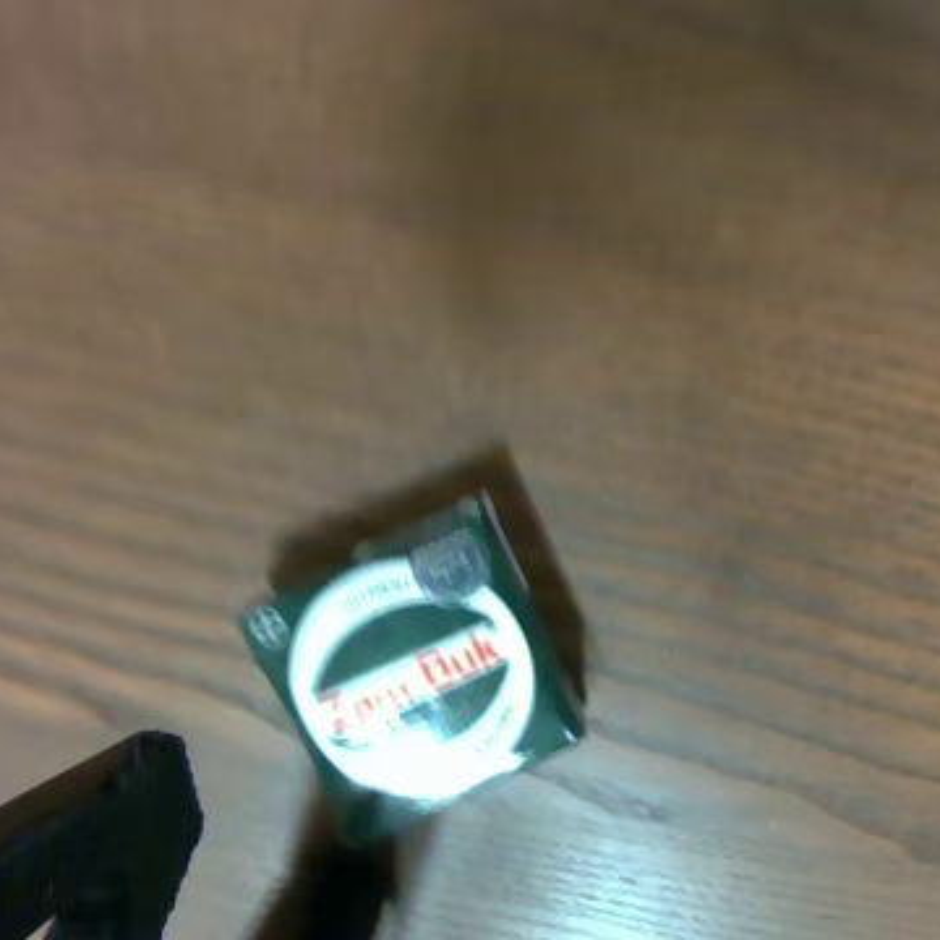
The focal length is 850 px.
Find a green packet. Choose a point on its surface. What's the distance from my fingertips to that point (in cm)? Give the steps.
Where the fingertips would meet: at (573, 771), depth ~ 9.5 cm
Green packet: at (406, 656), depth ~ 19.5 cm
Ahead = object depth - fingertip depth = 19.5 - 9.5 = 10.0 cm
Right of the fingertips ~ -3.9 cm
Down from the fingertips ~ 0.9 cm
Distance = sqrt(ahead**2 + right**2 + down**2) = sqrt(10.0**2 + (-3.9)**2 + 0.9**2) = 10.8 cm
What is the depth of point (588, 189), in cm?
20.9
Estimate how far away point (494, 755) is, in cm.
19.8
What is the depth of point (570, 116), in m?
0.207
